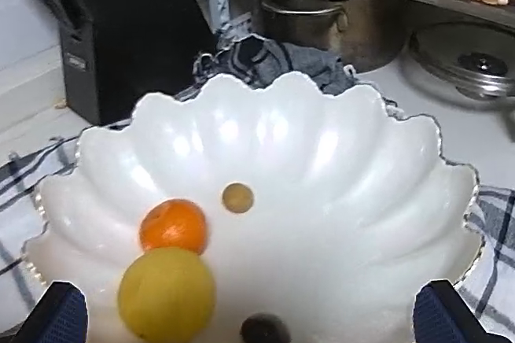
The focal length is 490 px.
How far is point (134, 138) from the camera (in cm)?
37.9
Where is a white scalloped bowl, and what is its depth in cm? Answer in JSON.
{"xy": [358, 214], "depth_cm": 35.2}
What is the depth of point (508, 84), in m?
0.411
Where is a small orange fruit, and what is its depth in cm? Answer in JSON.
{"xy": [174, 224], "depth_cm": 30.8}
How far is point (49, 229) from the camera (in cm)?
29.1
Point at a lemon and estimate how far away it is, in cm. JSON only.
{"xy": [165, 299], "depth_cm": 25.0}
